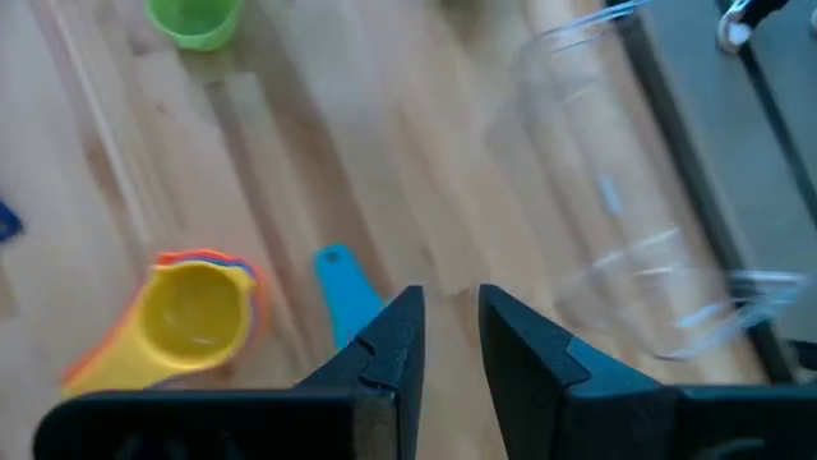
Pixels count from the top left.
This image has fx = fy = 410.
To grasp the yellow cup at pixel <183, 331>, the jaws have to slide left.
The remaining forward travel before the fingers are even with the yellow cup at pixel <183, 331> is 16 cm.
